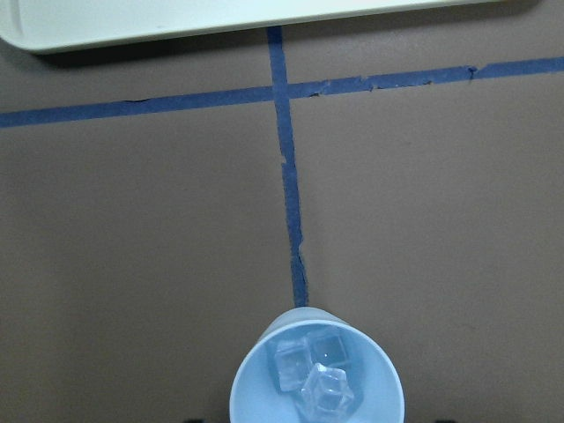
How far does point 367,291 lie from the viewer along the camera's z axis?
0.864ft

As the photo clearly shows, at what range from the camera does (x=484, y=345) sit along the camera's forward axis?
0.262 m

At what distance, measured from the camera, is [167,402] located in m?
0.262

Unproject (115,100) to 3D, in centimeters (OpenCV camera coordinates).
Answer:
(-11.0, -7.2, 26.8)

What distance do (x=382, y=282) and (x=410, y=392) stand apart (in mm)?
72

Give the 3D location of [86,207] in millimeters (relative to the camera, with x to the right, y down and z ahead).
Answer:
(-128, -2, 266)

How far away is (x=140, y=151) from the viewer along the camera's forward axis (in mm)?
267

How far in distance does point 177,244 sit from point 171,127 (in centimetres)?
7.7

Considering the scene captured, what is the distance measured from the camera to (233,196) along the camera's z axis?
0.266 meters

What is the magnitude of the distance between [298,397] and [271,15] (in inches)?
9.56

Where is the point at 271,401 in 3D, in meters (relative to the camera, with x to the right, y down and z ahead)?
(-0.006, 0.107, 0.228)

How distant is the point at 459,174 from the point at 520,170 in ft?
0.131

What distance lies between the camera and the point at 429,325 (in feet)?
0.861

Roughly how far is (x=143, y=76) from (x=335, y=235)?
16.4cm

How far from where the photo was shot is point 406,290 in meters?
0.263

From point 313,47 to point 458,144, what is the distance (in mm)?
115

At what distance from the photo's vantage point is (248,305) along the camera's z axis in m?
0.263

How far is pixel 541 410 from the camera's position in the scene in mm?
260
